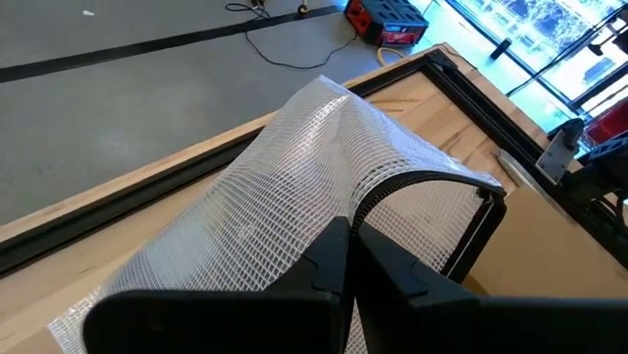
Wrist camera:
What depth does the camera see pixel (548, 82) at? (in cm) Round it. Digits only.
270
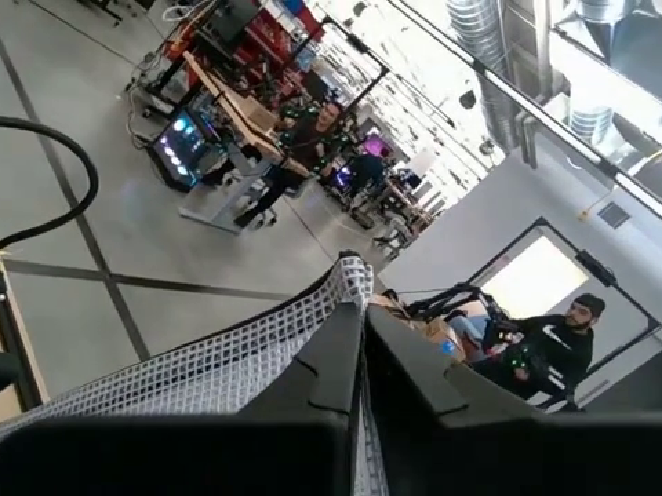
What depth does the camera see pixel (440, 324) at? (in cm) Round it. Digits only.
255
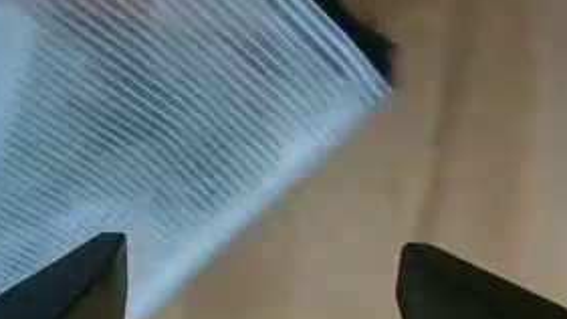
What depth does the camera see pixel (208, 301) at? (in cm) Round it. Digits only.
24
